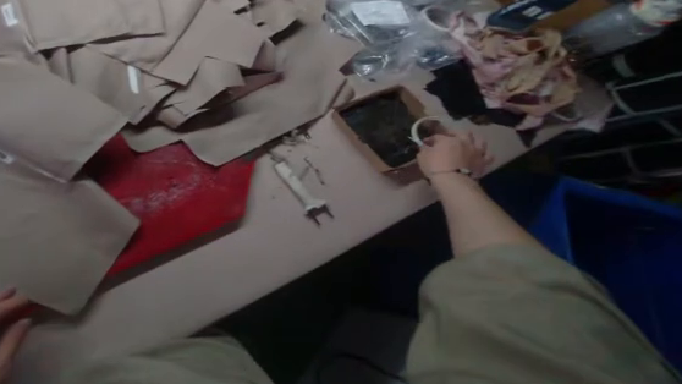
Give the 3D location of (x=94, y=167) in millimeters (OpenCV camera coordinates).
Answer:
(-341, -29, 499)

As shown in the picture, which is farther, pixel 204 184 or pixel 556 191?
pixel 556 191

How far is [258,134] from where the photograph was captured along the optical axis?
610 mm

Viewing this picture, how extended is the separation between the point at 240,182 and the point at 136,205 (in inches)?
6.15

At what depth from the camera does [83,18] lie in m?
0.427

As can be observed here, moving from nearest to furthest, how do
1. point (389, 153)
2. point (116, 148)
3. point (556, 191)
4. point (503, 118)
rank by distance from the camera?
point (116, 148) → point (389, 153) → point (503, 118) → point (556, 191)

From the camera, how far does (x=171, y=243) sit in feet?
1.761

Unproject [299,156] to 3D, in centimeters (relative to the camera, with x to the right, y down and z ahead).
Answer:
(-6.3, -7.1, 66.2)

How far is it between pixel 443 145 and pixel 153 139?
42.8cm

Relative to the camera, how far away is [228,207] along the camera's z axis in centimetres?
57.9

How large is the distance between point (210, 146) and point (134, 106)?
0.461ft

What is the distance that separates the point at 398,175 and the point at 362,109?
15.7cm

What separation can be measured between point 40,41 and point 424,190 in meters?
0.689

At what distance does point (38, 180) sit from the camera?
1.457 ft

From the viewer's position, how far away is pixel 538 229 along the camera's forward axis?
116.1cm

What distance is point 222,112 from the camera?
1.875ft

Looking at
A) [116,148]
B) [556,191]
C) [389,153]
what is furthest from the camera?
[556,191]

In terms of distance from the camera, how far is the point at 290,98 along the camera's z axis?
0.658 meters

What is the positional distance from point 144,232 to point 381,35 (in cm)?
64.0

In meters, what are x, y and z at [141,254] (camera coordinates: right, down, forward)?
(-0.257, 0.115, 0.515)

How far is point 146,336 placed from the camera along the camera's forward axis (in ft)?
1.737

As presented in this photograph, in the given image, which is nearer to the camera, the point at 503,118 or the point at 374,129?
the point at 374,129
